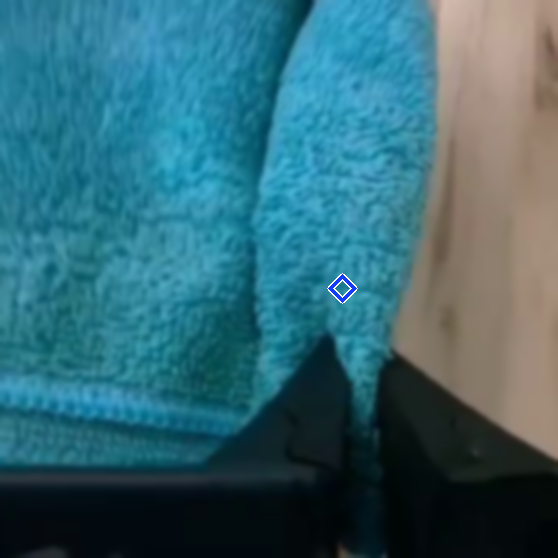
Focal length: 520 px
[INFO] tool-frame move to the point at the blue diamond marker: Left 0 centimeters / up 2 centimeters / back 0 centimeters
